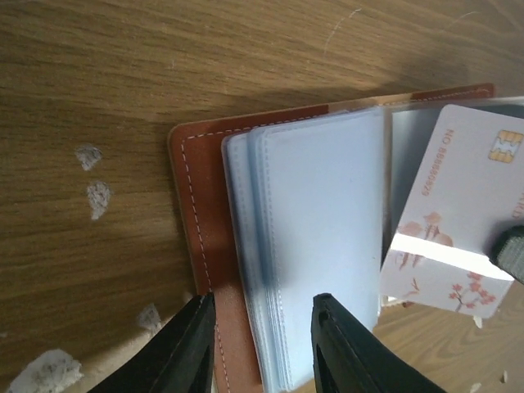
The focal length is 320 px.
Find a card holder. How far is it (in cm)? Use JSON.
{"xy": [304, 179], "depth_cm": 10.3}
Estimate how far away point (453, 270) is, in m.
0.137
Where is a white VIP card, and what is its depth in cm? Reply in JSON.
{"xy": [467, 196], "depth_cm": 12.6}
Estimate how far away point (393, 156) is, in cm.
13.7
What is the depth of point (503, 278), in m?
0.133
